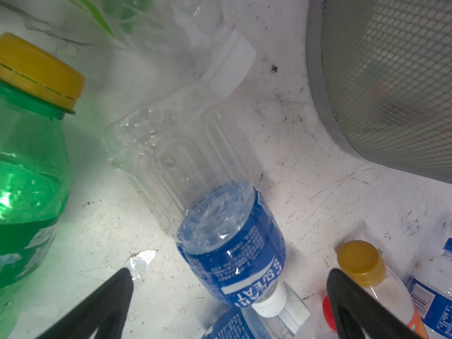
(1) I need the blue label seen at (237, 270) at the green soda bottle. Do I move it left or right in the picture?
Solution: left
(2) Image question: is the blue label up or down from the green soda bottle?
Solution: down
